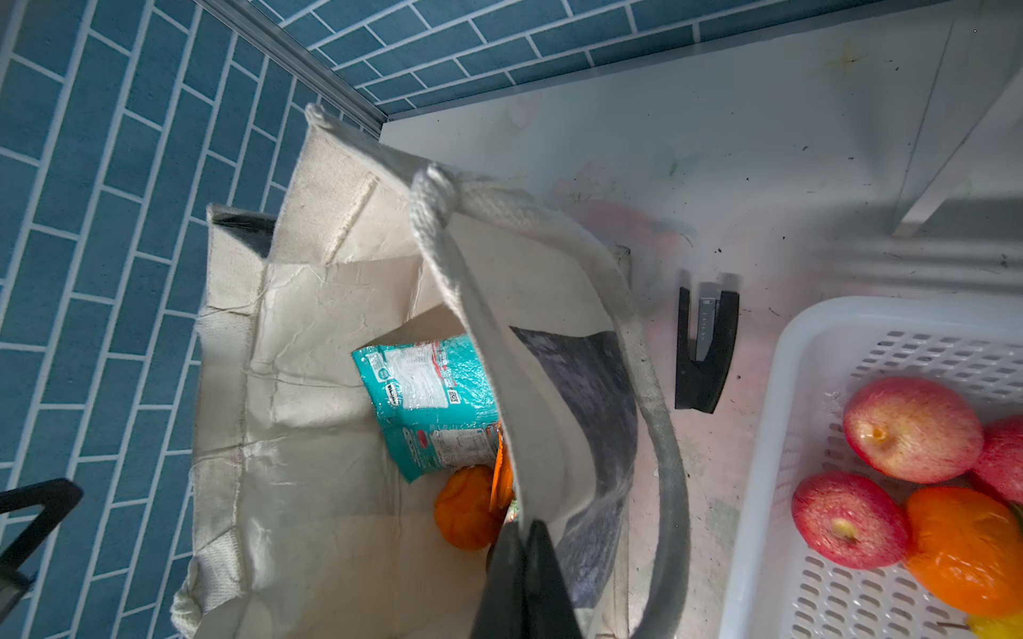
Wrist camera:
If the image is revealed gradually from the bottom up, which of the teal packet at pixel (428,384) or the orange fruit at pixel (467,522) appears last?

the teal packet

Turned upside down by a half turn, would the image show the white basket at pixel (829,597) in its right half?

no

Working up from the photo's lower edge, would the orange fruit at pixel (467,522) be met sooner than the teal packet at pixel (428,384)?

yes

